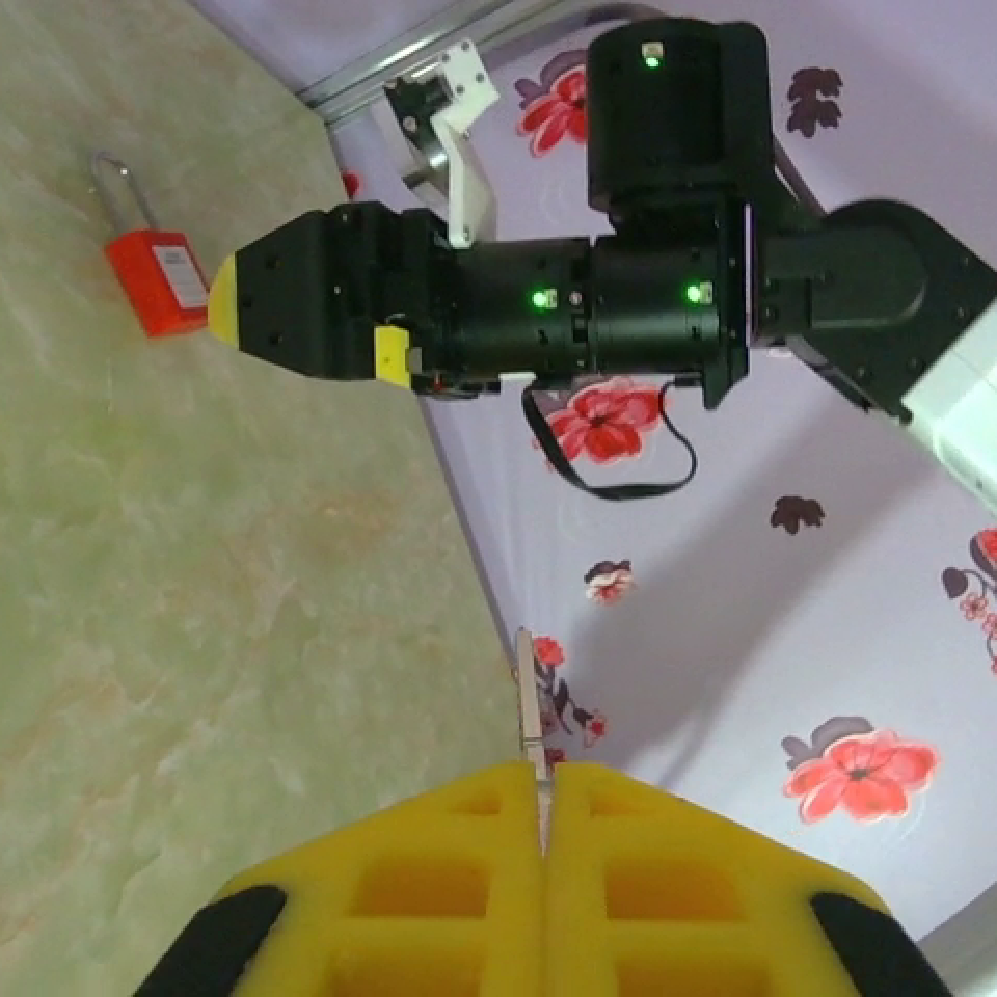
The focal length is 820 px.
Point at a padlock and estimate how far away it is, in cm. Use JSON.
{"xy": [152, 260], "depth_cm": 37.3}
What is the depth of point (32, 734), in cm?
25.4
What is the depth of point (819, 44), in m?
0.658
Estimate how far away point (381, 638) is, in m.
0.490
